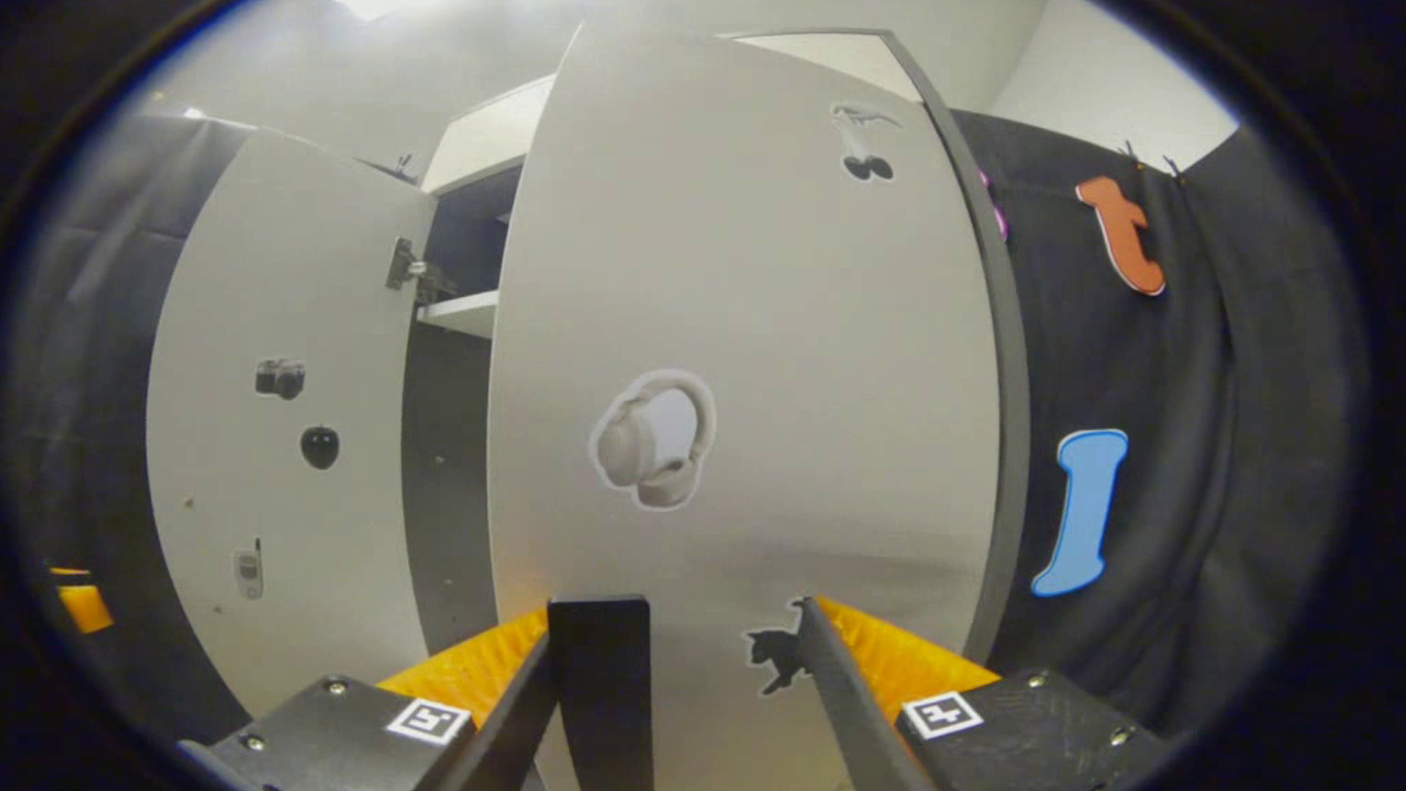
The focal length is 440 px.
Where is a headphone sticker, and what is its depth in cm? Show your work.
Pixel: (657, 476)
Opposite edges: (609, 403), (703, 465)
Size in the image = √((703 − 609)² + (465 − 403)²) = 113 px
Real size ≈ 3.8 cm
Distance = focal length × real size ÷ size in the image = 440 × 3.8 ÷ 113 = 14.8 cm
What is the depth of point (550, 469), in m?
0.138
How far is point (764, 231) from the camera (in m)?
0.154
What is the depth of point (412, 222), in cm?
34.5
